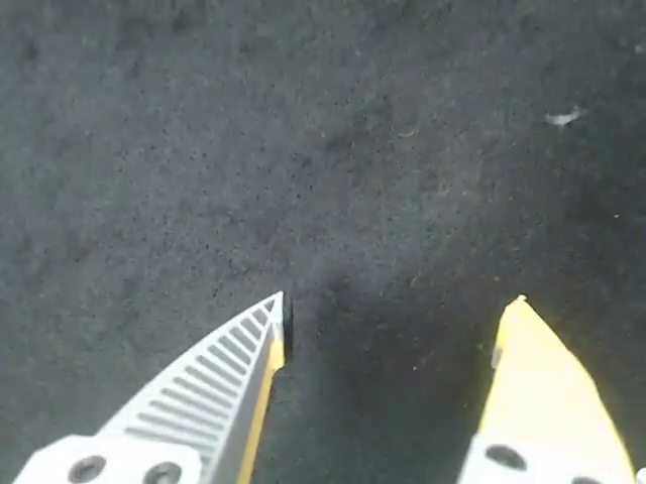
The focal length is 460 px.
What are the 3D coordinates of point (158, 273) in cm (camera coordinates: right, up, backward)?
(-4.8, -1.1, -14.2)

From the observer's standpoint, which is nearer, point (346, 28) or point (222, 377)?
point (222, 377)

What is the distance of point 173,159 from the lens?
5.39 inches

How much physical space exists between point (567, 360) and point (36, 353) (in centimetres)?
15.0

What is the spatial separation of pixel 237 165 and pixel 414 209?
54mm

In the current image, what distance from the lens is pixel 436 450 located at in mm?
148

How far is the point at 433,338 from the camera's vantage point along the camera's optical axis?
0.143 m

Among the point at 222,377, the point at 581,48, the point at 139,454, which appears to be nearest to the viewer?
the point at 139,454

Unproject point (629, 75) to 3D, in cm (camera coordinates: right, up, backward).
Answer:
(8.9, 4.6, -13.0)

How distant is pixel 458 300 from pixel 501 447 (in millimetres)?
74

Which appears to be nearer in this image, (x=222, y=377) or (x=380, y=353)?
(x=222, y=377)

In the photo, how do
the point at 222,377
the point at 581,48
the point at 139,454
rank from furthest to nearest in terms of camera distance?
the point at 581,48, the point at 222,377, the point at 139,454

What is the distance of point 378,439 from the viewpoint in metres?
0.148

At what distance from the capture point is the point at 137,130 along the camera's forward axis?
136 millimetres

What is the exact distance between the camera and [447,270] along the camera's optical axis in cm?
14.0

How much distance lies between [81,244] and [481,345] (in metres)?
0.127

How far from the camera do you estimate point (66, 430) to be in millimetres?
150

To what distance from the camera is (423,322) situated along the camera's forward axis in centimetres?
14.2

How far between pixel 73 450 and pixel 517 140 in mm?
130

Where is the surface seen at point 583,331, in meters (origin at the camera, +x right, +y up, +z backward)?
(0.083, -0.029, -0.141)

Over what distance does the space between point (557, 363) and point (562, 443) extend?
0.022 meters

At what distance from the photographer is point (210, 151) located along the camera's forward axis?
0.447 feet
